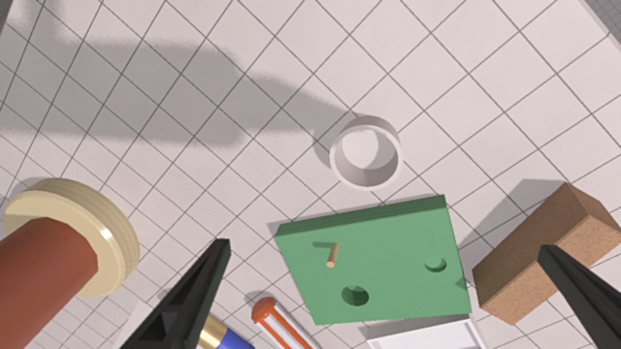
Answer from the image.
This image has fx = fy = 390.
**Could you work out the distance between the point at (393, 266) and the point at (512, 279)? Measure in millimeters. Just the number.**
59

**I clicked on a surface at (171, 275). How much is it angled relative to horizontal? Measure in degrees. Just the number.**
0

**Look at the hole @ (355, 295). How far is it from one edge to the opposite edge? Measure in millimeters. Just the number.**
17

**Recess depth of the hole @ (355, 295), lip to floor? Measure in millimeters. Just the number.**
12

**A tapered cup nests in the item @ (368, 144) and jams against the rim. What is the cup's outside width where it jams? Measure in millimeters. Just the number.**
30

